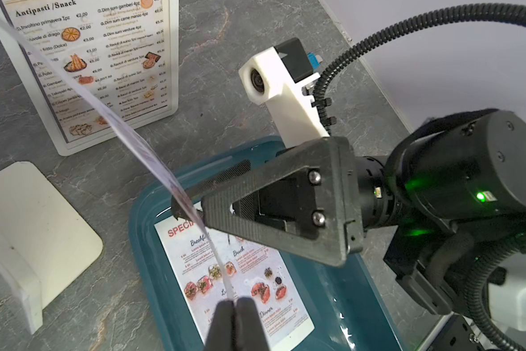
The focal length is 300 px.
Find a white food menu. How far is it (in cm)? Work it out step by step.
Position in the image: (256, 270)
Edge pixels: (187, 305), (283, 261)
Size in the image = √((283 - 187)² + (305 - 261)²) = 106 px
Actual size ≈ 14.1 cm
Depth = focal length · actual size / size in the image = 300 · 14.1 / 106 = 39.9 cm
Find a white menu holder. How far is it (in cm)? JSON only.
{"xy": [27, 243], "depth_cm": 34.7}
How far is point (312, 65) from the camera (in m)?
0.217
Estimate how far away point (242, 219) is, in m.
0.155
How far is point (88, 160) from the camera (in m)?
0.400
